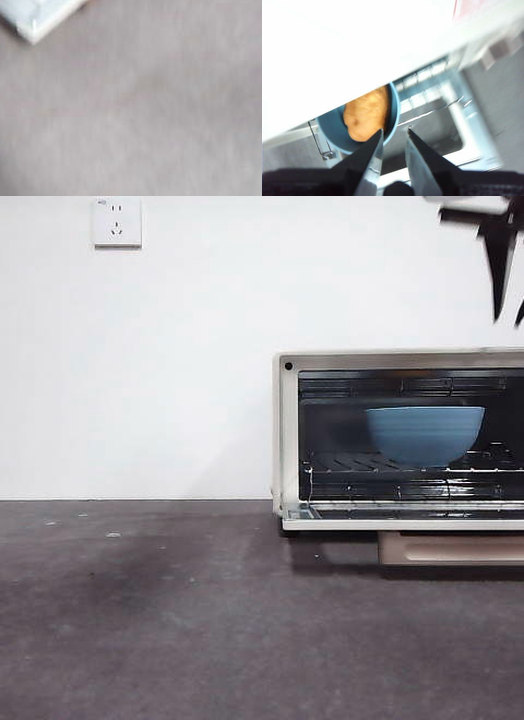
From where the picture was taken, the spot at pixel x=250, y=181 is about 40.2 centimetres away.
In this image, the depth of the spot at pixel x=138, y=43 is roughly 44.6 centimetres.
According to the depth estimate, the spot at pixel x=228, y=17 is 47.8 centimetres from the camera.
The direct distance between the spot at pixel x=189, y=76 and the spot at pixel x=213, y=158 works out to 8.2 centimetres.
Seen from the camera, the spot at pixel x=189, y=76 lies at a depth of 43.9 centimetres.
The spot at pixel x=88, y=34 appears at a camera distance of 44.0 centimetres.
